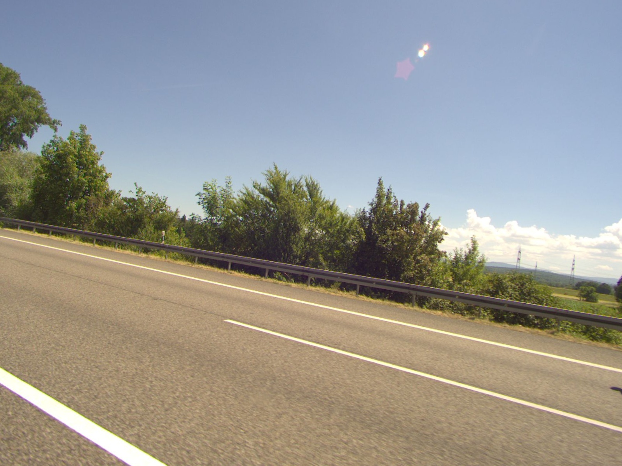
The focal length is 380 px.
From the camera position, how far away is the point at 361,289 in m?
15.9

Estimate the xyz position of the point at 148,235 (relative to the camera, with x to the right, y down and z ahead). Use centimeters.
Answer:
(-1004, 14, 2329)

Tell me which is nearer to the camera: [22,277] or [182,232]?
[22,277]

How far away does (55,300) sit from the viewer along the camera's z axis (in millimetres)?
6628

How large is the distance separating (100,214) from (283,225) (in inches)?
595

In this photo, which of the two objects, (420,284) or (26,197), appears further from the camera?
(26,197)

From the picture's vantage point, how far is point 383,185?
16.7m

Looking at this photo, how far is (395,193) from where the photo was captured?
16.0m

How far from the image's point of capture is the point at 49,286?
7883 millimetres

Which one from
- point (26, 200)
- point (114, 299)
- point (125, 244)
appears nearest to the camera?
point (114, 299)

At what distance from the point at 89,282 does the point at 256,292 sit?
438 centimetres

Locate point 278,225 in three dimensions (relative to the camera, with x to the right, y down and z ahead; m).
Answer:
(-1.55, -0.36, 18.11)

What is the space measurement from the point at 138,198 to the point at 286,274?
1229 centimetres

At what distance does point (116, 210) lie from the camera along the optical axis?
24.5 meters

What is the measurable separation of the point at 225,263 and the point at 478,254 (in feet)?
39.9

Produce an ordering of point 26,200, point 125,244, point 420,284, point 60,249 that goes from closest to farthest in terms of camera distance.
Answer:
point 420,284 < point 60,249 < point 125,244 < point 26,200

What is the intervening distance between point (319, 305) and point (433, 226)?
331 inches

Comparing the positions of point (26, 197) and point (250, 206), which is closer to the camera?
point (250, 206)

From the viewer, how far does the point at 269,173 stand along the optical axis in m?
18.9

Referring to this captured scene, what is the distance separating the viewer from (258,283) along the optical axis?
13785 millimetres

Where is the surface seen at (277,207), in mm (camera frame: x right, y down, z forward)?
(-1636, -1206, 18710)

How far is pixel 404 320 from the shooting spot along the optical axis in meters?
9.76

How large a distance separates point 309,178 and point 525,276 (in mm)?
10503
